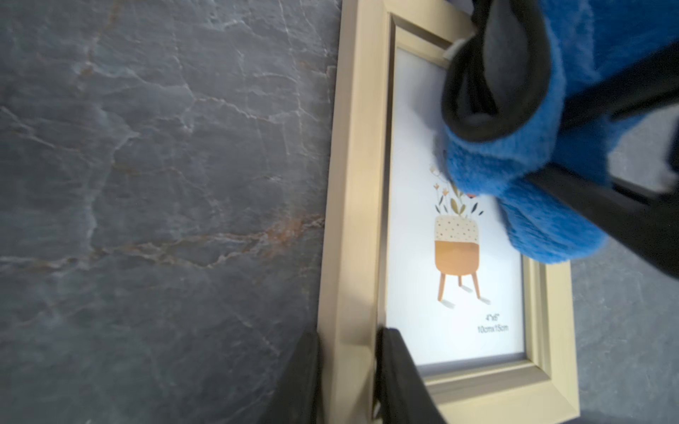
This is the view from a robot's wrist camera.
Question: How far must I translate sideways so my jaws align with the blue plush cloth at pixel (602, 34) (cm)? A rough figure will do. Say it as you would aloud.
Answer: right by eight centimetres

Question: how much further forward from fingertips to the blue plush cloth at pixel (602, 34)
Report lengths in cm. A rough figure will do. Say it as you would aloud.
Answer: three centimetres

Question: How should the TCP move vertically in its camera image, up or down, to point straight at the blue plush cloth at pixel (602, 34)?
Answer: up

